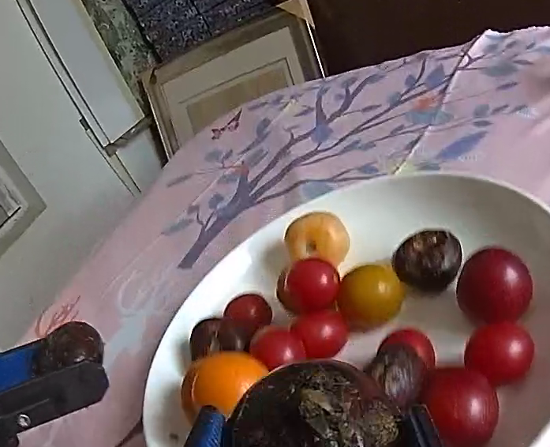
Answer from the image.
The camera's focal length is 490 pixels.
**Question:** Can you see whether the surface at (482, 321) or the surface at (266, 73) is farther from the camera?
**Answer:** The surface at (266, 73).

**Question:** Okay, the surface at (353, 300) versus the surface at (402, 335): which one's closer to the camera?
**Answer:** The surface at (402, 335).

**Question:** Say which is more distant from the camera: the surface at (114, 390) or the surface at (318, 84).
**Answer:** The surface at (318, 84).

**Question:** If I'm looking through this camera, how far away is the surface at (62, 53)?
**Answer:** Approximately 1435 mm.

